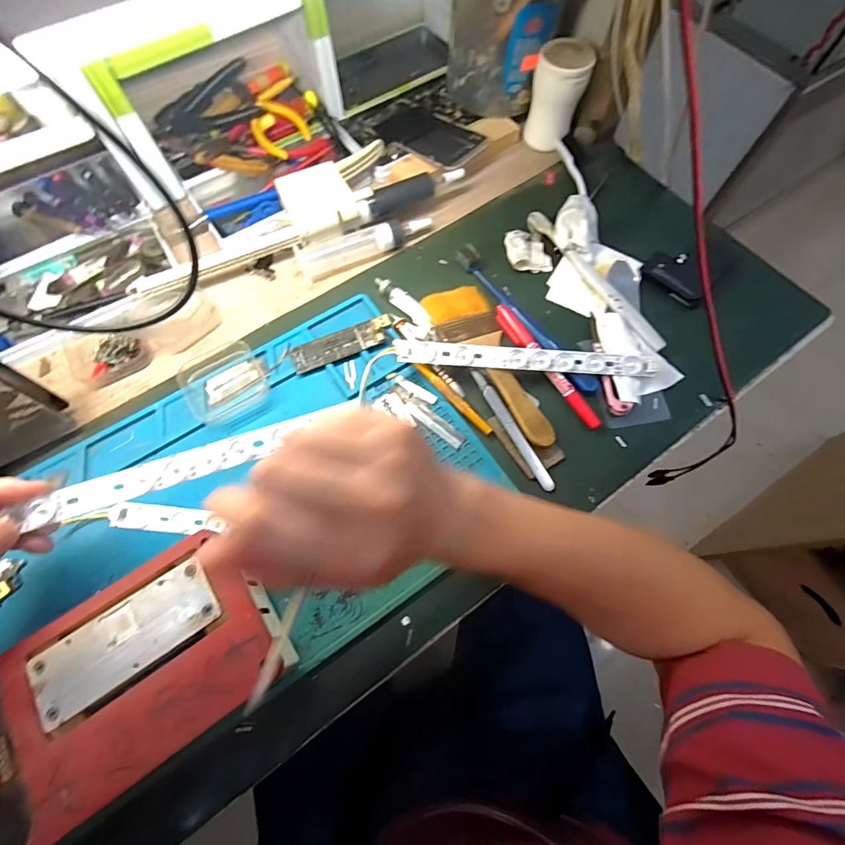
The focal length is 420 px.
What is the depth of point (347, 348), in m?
0.372
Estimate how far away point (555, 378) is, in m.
0.359
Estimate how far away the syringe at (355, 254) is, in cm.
41.4
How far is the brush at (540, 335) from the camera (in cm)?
38.5
